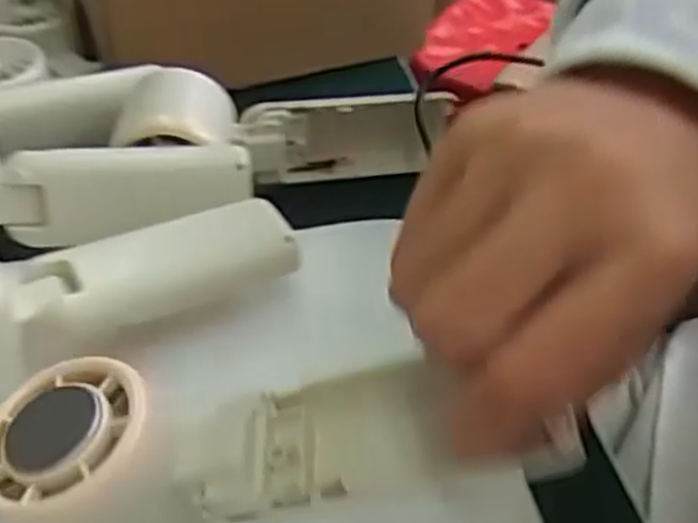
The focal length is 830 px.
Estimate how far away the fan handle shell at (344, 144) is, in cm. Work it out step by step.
Endpoints: (238, 127), (453, 114)
Physical span ≈ 10.8 cm
Span in the image = sqrt((453 - 238)^2 + (127 - 114)^2) = 215 px
Depth = focal length * physical span / span in the image = 830 * 10.8 / 215 = 41.7 cm
